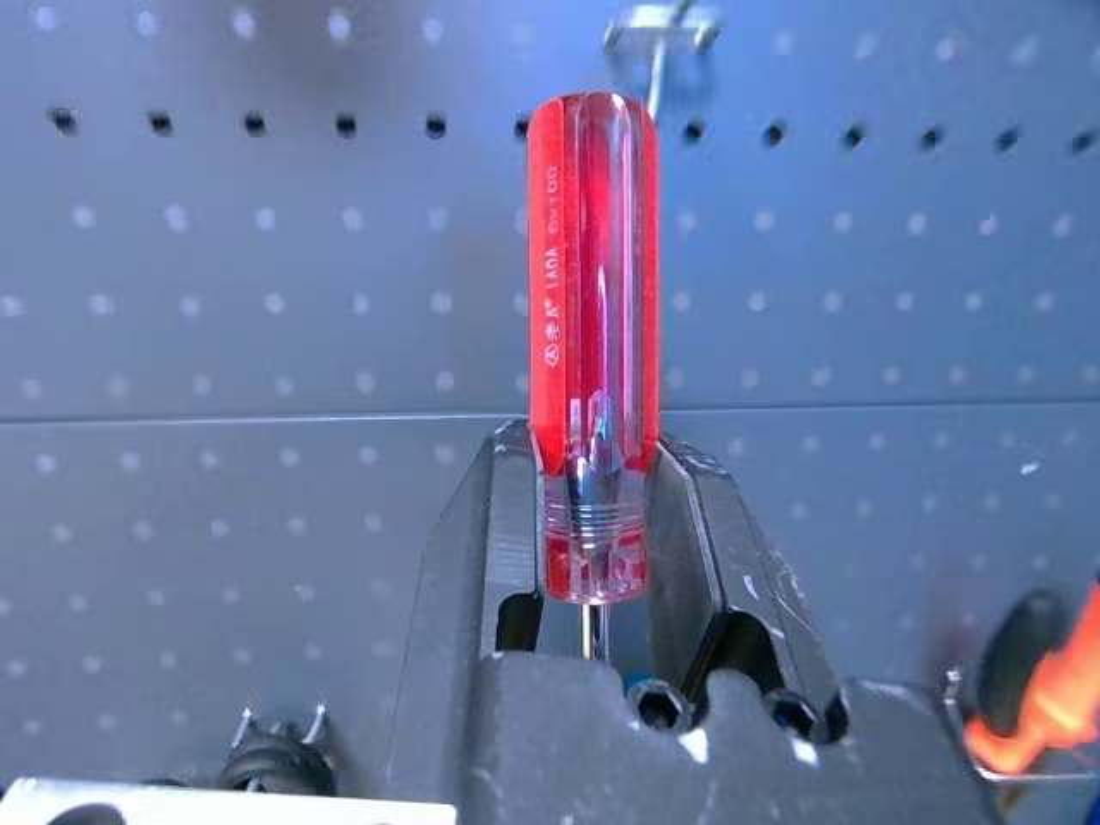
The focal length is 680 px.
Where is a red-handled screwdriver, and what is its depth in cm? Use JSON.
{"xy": [592, 346], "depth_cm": 12.3}
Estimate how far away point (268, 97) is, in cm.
19.0
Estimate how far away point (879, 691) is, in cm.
6.7
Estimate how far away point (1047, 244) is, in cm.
20.9
